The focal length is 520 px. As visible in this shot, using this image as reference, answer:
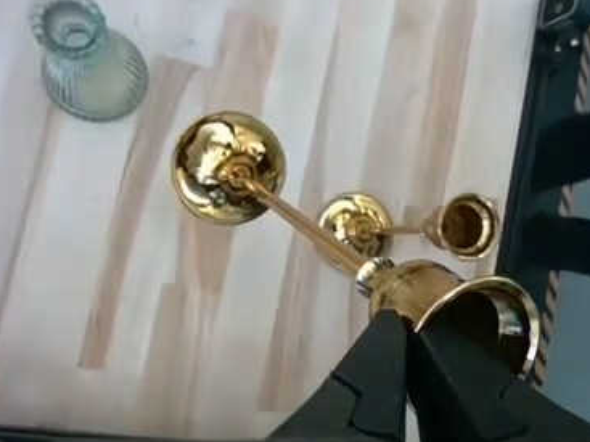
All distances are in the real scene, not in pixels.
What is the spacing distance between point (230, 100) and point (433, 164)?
0.584 feet

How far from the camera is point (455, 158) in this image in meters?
0.452

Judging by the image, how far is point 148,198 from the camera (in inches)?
15.77

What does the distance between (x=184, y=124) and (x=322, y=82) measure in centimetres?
11.5

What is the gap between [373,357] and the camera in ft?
0.262

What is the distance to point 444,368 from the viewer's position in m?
0.075

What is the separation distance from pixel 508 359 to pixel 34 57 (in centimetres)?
39.1

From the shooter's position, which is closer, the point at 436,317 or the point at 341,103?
the point at 436,317

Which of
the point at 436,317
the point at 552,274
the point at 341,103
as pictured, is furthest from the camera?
the point at 552,274

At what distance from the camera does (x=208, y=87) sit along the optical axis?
41.3 cm

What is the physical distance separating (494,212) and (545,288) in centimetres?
134.1

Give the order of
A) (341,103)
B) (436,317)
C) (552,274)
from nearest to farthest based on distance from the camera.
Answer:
(436,317) < (341,103) < (552,274)

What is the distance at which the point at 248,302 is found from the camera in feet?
1.347

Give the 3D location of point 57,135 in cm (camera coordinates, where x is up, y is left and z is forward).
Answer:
(5.9, 16.5, 39.1)

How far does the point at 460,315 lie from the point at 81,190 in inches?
13.40

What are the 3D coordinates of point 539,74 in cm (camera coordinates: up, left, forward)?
(13.9, -23.1, 47.1)

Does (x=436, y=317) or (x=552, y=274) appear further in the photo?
(x=552, y=274)

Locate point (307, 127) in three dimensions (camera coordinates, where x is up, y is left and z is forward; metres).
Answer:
(0.075, -0.012, 0.427)

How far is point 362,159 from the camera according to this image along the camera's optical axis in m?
0.435

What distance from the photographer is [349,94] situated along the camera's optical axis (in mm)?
435

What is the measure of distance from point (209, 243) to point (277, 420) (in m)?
0.149

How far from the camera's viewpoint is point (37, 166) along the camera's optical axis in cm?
38.8

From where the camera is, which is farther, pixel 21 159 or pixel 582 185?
pixel 582 185
